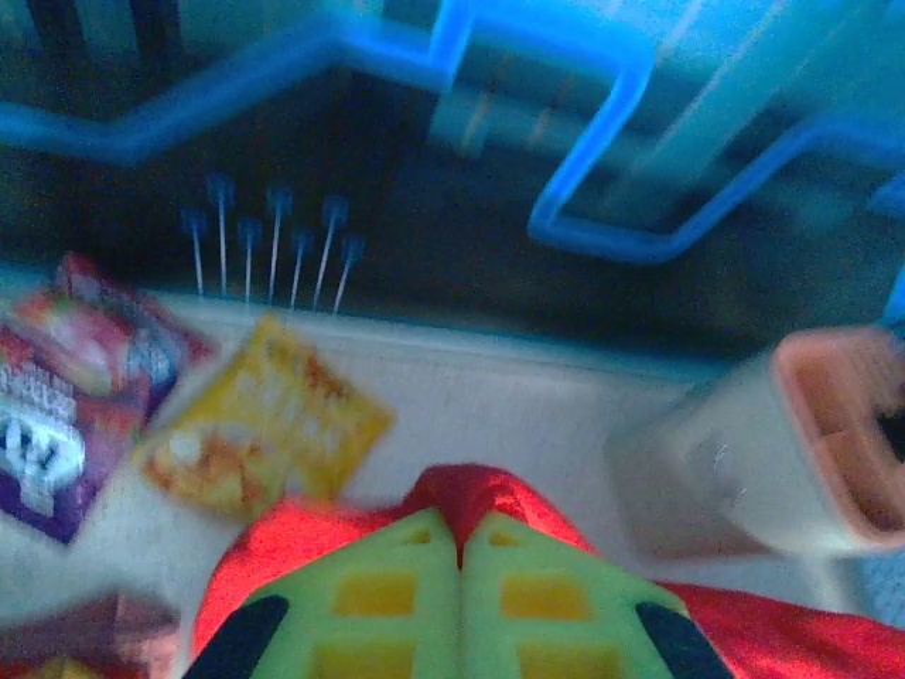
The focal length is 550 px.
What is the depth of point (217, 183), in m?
0.35
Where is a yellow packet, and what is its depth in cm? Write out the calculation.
Location: (277, 416)
Opposite edges: (208, 507), (325, 365)
Apparent span = √((325 - 208)² + (507 - 365)²) = 184 px
True span ≈ 12.8 cm
Depth = focal length · true span / apparent span = 550 · 12.8 / 184 = 38.3 cm
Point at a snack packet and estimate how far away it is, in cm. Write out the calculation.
Location: (67, 434)
Opposite edges: (14, 515), (68, 380)
Apparent span = √((68 - 14)² + (515 - 380)²) = 145 px
True span ≈ 8.8 cm
Depth = focal length · true span / apparent span = 550 · 8.8 / 145 = 33.4 cm
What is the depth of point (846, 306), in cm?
51.1
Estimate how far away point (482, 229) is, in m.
0.40
